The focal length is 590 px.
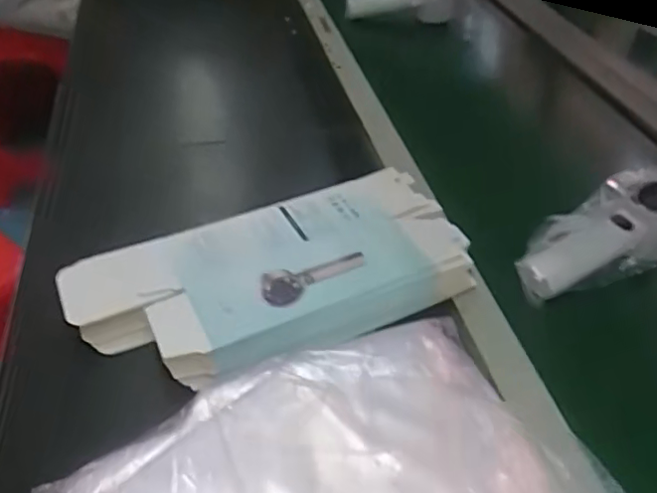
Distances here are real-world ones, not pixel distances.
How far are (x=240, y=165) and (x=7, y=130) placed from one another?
1.831 feet

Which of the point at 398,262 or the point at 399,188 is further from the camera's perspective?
the point at 399,188

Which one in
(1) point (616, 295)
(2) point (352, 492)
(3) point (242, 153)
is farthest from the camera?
(3) point (242, 153)

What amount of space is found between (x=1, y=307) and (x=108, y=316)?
0.491m

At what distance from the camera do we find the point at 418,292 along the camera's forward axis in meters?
0.418

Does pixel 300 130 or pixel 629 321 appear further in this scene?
pixel 300 130

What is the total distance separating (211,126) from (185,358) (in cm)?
76.0

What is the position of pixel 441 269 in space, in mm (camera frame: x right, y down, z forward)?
(82, 17, 423)

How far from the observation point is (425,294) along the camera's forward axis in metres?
0.419

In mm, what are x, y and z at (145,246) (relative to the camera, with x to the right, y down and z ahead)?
(-129, 0, 424)

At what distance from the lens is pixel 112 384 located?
2.182 feet

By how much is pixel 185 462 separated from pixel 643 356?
1.966 ft

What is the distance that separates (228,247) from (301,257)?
52 millimetres

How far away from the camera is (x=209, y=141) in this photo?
1.103 meters

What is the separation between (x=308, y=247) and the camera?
1.395ft

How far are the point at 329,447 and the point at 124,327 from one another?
16.7 centimetres

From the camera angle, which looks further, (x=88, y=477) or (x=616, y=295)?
(x=616, y=295)

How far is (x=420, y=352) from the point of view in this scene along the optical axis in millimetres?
358

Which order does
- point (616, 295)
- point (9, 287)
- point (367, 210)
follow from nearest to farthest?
point (367, 210) → point (616, 295) → point (9, 287)

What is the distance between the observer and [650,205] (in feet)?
1.501

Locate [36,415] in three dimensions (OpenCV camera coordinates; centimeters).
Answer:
(-33.0, 19.2, 68.4)

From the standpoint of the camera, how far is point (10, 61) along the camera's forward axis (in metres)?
1.214

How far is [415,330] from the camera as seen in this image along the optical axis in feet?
1.260
